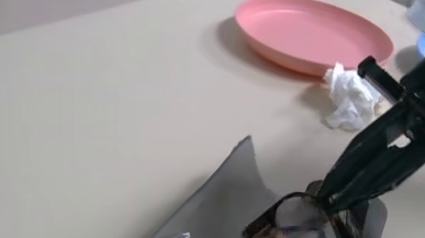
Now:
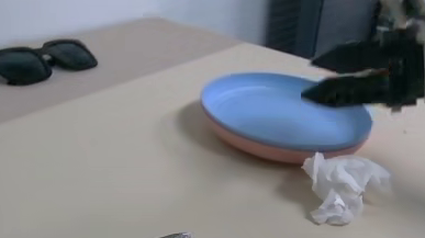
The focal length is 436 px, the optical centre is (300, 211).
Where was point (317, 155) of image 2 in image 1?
[337, 66]
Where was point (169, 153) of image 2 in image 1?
[204, 58]
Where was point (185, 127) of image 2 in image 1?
[223, 39]
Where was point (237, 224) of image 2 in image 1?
[259, 121]
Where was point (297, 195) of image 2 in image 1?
[315, 103]
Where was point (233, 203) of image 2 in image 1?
[257, 104]
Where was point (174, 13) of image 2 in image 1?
out of view
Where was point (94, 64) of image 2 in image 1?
out of view
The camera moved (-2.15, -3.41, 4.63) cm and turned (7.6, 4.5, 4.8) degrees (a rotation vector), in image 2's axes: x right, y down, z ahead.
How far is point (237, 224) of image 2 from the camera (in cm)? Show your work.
In image 1: (259, 121)
Lens distortion: small
With the camera's turn undone = (259, 121) rotated by (-7.6, -4.5, -4.8) degrees = (220, 184)
Disparity in y = 184 - 224 = -40 px
Pixels from centre = 184 - 211 = -27 px
Depth = (focal length * move down - pixels from centre * move ahead) / disparity = (436 * (-3.41) - (-27) * 4.63) / (-40) = (-1486.76 - (-125.01)) / (-40) = -1361.75 / (-40) = 34.0 cm
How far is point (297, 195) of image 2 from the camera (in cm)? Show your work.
In image 1: (315, 103)
Lens distortion: small
With the camera's turn undone = (315, 103) rotated by (-7.6, -4.5, -4.8) degrees = (274, 163)
Disparity in y = 163 - 195 = -32 px
Pixels from centre = 163 - 211 = -48 px
Depth = (focal length * move down - pixels from centre * move ahead) / disparity = (436 * (-3.41) - (-48) * 4.63) / (-32) = (-1486.76 - (-222.24)) / (-32) = -1264.52 / (-32) = 39.5 cm
